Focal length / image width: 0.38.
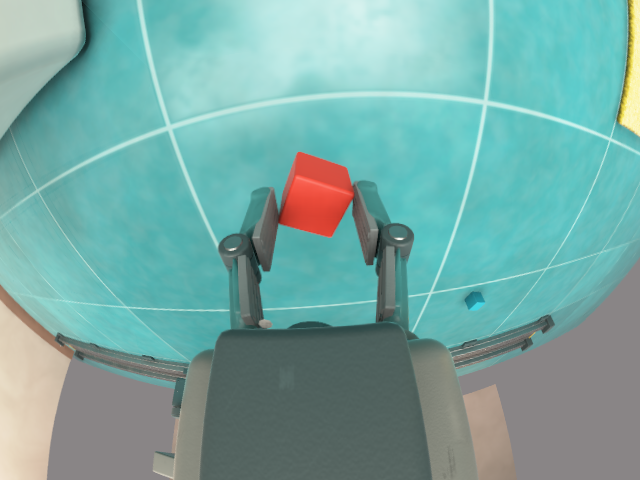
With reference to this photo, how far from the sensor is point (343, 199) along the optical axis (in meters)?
0.13

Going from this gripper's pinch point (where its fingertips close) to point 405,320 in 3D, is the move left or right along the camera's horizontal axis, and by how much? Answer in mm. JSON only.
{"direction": "right", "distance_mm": 33}

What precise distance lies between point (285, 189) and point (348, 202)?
4.2cm

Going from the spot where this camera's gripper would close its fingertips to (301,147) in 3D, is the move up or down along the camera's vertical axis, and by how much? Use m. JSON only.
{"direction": "up", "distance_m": 0.095}

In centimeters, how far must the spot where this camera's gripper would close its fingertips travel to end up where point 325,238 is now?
24.3

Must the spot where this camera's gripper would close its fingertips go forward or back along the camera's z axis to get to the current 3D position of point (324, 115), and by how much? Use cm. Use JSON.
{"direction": "forward", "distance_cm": 11.6}

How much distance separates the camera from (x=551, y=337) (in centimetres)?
112.1

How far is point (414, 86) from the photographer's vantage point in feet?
0.74

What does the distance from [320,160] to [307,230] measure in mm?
44

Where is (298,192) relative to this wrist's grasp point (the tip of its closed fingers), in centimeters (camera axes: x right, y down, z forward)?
(-0.9, -1.1, -0.6)

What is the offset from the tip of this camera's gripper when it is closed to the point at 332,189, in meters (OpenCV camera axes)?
(0.009, -0.012, -0.007)

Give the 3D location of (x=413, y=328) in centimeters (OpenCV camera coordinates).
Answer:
(26.0, 24.6, 62.0)

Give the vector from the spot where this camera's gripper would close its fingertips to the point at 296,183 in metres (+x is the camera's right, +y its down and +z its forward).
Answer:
(-0.010, -0.015, -0.010)

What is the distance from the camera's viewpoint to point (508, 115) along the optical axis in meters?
0.24

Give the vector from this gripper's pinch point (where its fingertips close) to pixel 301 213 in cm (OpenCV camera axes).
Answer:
(-0.8, -0.1, 0.3)

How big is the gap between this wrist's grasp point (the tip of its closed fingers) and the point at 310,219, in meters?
0.007

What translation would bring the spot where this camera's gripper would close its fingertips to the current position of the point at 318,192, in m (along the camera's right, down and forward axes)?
(0.002, -0.011, -0.006)

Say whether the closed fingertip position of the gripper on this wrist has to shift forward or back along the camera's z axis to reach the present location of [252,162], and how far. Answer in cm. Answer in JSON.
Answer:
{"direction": "forward", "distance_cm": 15.1}

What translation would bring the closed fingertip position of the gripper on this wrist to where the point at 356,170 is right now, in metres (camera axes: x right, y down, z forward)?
(0.049, -0.074, 0.165)

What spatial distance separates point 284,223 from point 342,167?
52mm
